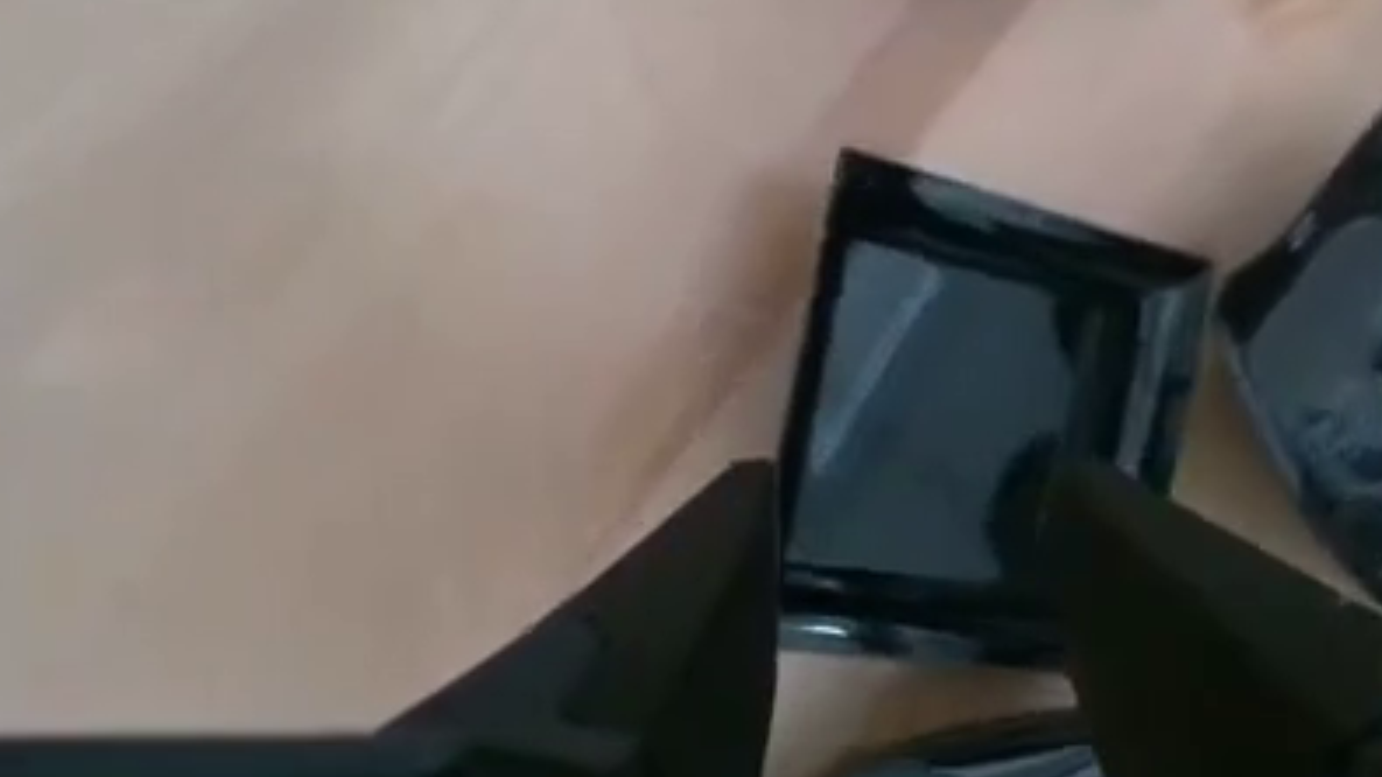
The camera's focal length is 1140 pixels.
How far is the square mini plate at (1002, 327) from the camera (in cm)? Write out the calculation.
Real size ≈ 6.4 cm
Edges: (939, 659), (1027, 209)
Size in pixels = √((1027 - 939)² + (659 - 209)²) = 459 px
Distance = focal length × real size / size in pixels = 1140 × 6.4 / 459 = 15.9 cm
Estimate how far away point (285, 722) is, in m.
0.132
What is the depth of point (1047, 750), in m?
0.168
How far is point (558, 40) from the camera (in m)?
0.142
